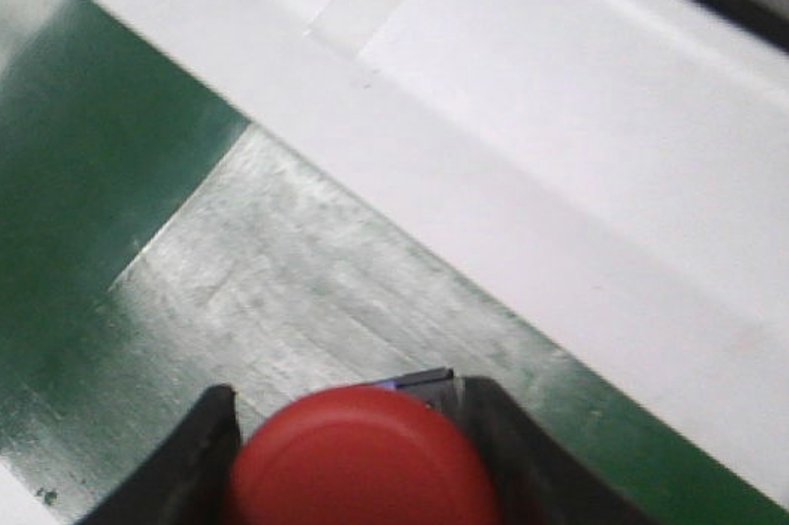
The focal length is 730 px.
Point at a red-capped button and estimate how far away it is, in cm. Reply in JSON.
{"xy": [360, 510], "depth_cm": 9.1}
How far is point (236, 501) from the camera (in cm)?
9.6
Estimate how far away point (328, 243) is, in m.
0.25
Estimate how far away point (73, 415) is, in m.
0.24
